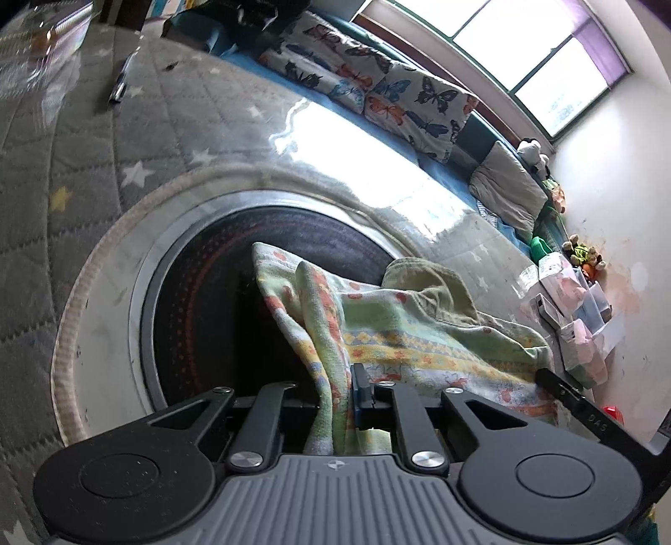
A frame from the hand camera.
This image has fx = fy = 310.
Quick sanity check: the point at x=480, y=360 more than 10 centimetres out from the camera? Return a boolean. true
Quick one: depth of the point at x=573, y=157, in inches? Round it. 77 inches
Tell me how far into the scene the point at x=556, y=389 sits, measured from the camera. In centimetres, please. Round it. 24 centimetres
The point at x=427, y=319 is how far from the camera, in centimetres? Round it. 22 centimetres
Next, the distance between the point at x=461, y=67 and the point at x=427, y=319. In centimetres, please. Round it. 260 centimetres
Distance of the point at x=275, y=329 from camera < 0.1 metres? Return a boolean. false
